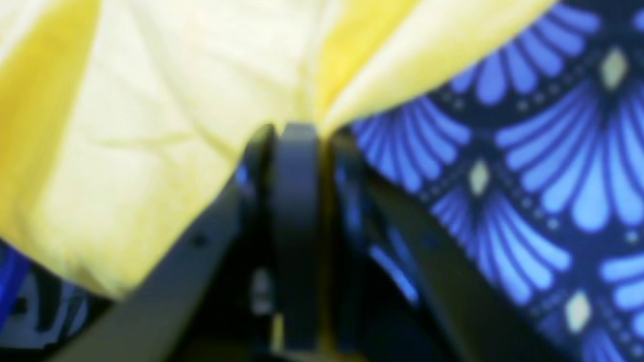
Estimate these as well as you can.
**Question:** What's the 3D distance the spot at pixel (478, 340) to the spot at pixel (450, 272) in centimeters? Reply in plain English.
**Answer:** Somewhere around 1.4 centimetres.

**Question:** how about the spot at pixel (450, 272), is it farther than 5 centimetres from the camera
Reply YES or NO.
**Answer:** YES

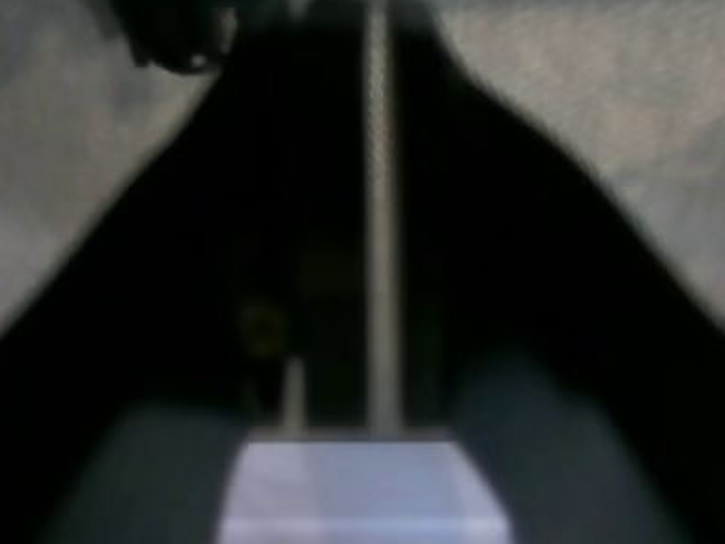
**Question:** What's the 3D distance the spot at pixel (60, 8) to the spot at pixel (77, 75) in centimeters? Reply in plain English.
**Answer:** Somewhere around 2.8 centimetres.

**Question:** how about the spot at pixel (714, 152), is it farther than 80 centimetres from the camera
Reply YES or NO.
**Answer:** NO

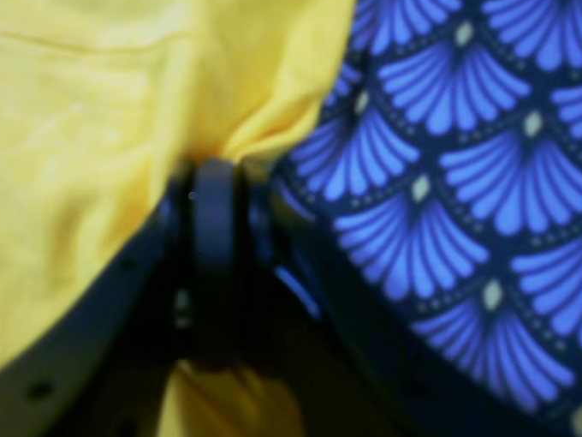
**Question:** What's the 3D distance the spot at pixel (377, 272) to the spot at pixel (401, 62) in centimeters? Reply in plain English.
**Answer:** Somewhere around 5.4 centimetres.

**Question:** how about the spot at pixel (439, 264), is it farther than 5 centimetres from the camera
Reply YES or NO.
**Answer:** YES

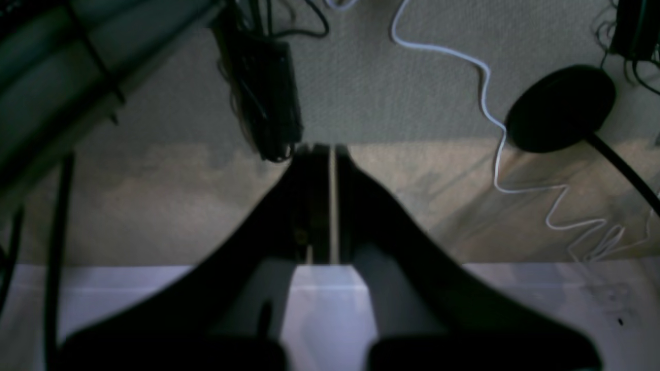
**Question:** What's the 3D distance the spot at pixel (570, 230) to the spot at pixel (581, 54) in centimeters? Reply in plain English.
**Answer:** Somewhere around 31.9 centimetres.

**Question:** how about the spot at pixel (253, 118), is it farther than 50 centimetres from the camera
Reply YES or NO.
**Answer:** NO

